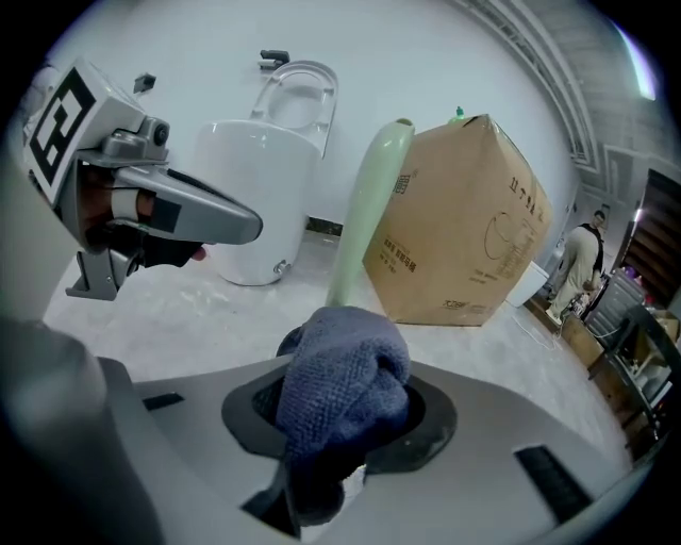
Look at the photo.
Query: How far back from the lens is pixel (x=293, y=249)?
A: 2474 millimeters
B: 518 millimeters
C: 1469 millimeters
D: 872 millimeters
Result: B
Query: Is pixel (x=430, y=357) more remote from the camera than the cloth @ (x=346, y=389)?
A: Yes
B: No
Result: A
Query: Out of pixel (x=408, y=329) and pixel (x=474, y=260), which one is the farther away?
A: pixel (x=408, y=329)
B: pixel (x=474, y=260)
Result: A
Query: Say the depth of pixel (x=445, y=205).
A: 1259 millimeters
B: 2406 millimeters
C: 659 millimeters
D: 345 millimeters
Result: D
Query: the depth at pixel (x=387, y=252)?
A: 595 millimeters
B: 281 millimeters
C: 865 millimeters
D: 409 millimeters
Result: A
